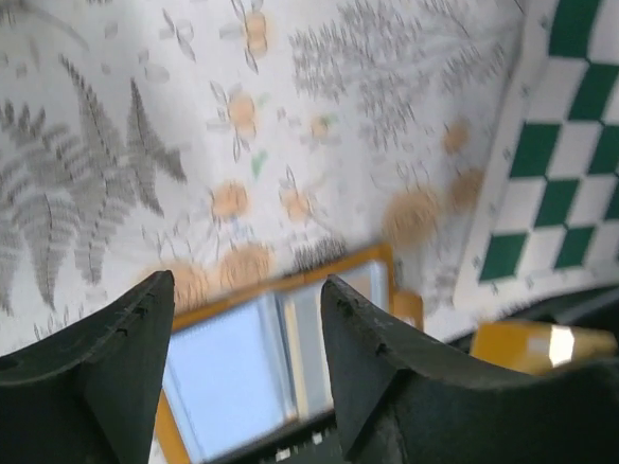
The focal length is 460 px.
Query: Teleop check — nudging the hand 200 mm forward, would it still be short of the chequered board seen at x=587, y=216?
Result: nope
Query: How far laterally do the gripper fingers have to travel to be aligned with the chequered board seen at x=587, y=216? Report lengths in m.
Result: right by 0.249 m
